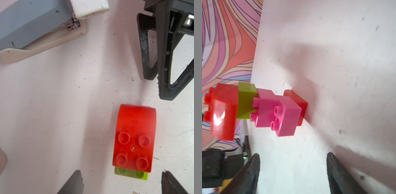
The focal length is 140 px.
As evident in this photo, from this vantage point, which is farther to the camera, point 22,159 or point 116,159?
point 22,159

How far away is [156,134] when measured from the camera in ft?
0.604

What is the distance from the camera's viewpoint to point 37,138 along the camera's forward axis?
244mm

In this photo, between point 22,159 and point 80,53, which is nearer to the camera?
point 80,53

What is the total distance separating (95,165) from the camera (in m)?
0.209

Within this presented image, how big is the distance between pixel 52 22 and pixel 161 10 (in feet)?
0.471

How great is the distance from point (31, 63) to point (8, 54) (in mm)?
31

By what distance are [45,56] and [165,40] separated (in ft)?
0.665

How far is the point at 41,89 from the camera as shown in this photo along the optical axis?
0.248 m

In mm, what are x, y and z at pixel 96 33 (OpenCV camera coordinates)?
(1, -95, 224)

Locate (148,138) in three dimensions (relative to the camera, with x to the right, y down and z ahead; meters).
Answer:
(0.041, 0.030, 0.101)

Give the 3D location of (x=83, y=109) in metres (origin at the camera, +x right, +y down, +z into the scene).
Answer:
(-0.020, 0.019, 0.222)

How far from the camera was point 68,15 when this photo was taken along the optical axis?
187mm

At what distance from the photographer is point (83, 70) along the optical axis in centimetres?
22.6

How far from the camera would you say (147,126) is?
105mm

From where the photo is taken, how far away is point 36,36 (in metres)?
0.216

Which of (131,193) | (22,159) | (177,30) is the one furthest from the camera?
(22,159)

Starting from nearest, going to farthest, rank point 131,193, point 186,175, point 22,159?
point 186,175
point 131,193
point 22,159

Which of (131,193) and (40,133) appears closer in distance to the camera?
(131,193)

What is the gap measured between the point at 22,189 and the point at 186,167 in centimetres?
26.2

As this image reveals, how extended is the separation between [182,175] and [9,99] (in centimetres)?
30.0

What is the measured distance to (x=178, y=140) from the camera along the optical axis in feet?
0.571

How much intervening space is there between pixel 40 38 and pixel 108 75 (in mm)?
122
